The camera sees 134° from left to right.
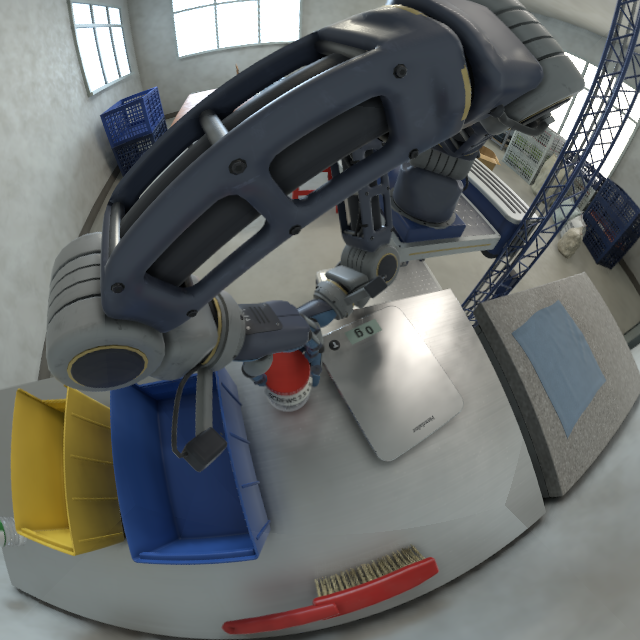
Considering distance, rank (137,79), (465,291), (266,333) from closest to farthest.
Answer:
(266,333) → (465,291) → (137,79)

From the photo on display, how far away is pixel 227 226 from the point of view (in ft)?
0.335

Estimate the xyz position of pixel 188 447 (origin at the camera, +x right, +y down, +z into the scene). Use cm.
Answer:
(-7.9, 7.6, 13.9)

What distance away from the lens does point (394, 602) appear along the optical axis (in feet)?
0.763

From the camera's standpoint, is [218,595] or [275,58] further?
[218,595]

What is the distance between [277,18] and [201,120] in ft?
17.202

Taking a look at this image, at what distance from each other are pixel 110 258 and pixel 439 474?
44.8 centimetres

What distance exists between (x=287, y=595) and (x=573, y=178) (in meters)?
0.895

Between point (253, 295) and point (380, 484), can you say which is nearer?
point (380, 484)

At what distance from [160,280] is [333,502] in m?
0.357

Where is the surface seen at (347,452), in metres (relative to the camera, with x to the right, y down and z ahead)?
(0.039, 0.190, 0.359)

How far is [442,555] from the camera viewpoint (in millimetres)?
271

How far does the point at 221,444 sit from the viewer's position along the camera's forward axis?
0.505ft

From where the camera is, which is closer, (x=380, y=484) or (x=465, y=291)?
(x=380, y=484)

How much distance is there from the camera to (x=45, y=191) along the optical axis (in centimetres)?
110.8

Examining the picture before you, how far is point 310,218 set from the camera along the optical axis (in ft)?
0.363

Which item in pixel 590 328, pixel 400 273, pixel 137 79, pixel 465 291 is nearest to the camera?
pixel 590 328

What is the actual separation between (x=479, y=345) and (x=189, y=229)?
20.21 inches

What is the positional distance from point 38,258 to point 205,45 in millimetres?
4150

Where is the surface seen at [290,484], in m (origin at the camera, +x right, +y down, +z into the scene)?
(-0.041, 0.228, 0.332)

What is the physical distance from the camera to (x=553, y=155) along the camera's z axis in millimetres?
2055

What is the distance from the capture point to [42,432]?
0.872 feet

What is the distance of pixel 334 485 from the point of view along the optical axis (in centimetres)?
33.4
